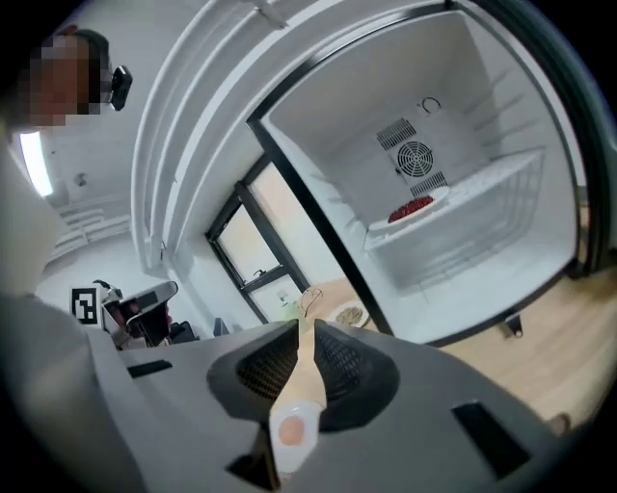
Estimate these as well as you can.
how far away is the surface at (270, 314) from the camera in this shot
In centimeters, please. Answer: 167.9 cm
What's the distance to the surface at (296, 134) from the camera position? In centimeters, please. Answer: 19.9 cm
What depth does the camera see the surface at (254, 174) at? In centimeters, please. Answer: 112.0 cm
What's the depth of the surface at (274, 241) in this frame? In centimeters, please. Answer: 119.2 cm
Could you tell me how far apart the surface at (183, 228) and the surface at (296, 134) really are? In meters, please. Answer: 1.806 m
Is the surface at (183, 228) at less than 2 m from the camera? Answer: yep
